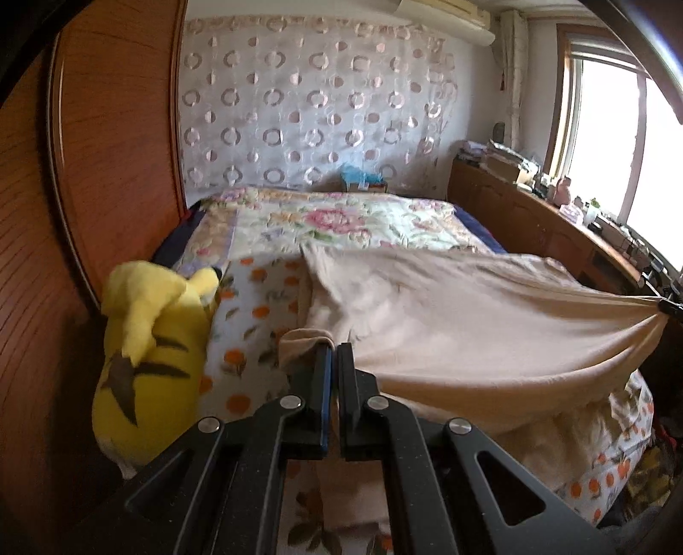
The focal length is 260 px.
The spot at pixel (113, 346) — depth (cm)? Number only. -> 30.1
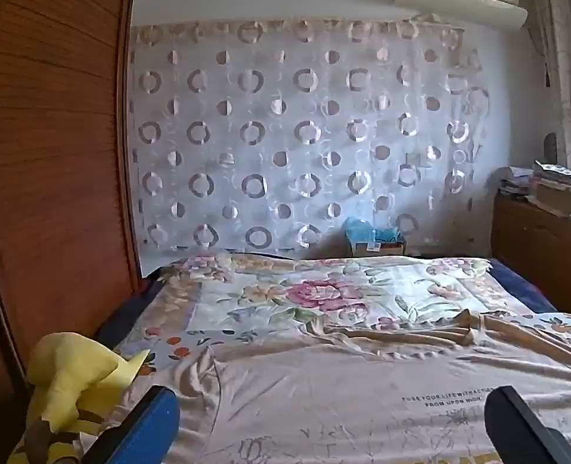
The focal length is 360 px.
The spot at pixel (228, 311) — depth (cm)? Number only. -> 108.2
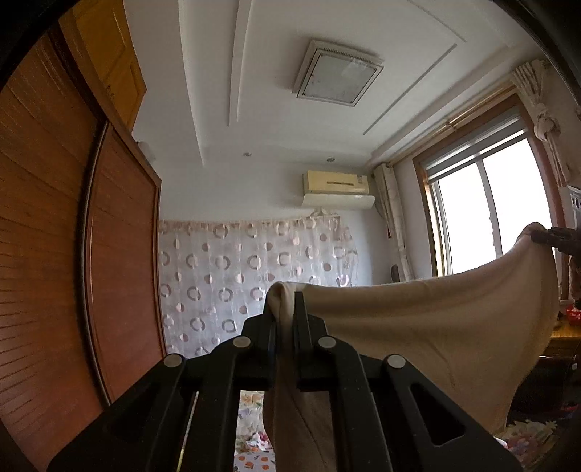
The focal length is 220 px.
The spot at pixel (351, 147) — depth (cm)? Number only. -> 219.8
